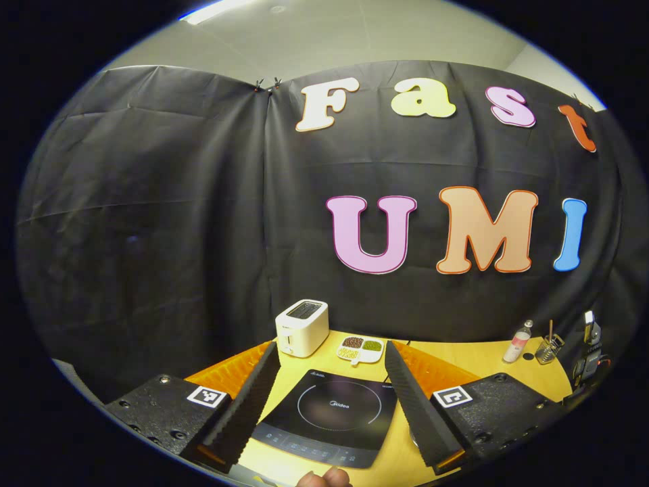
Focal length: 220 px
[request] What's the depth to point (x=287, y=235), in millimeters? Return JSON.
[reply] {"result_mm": 858}
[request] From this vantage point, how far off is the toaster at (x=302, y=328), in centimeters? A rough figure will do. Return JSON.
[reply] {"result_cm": 61}
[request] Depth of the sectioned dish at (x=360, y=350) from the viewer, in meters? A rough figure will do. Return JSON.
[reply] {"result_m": 0.67}
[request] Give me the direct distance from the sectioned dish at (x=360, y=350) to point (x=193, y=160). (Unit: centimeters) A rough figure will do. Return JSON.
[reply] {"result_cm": 100}
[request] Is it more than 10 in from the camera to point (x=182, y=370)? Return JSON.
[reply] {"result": true}
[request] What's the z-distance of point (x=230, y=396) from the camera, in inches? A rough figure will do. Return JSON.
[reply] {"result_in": 3}
